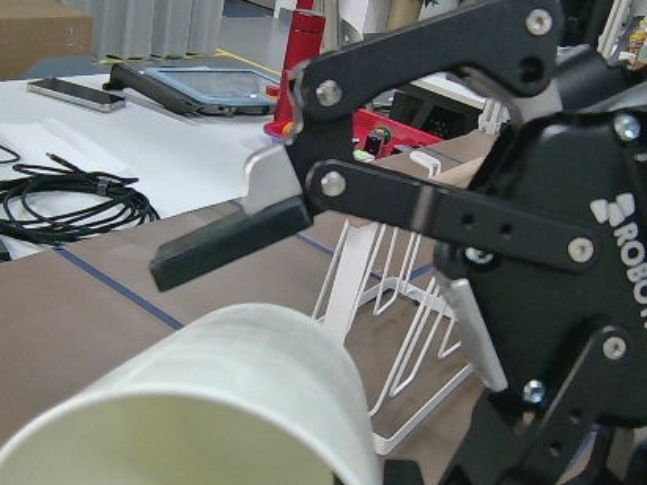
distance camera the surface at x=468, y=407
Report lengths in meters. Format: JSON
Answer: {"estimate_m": 0.605}
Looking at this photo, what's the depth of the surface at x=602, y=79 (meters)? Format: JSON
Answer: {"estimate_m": 0.186}
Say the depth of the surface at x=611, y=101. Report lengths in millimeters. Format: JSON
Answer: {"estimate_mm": 169}
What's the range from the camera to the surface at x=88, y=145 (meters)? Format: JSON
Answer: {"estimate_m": 1.120}
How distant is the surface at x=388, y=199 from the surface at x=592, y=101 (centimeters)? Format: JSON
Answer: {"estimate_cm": 6.4}
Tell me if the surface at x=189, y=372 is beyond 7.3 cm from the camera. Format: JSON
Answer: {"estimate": true}
